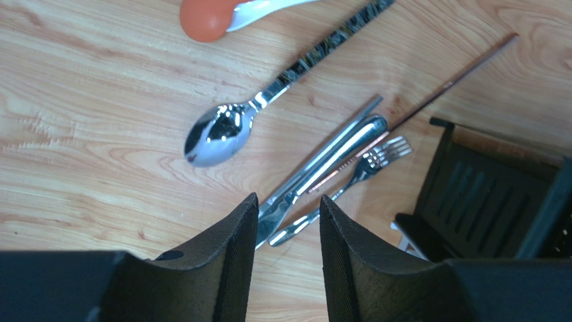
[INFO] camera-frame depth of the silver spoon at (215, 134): 231 millimetres
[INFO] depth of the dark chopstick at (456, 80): 259 millimetres
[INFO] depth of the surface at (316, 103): 257 millimetres
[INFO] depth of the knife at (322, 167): 273 millimetres
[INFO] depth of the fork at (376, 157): 274 millimetres
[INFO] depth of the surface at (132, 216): 276 millimetres
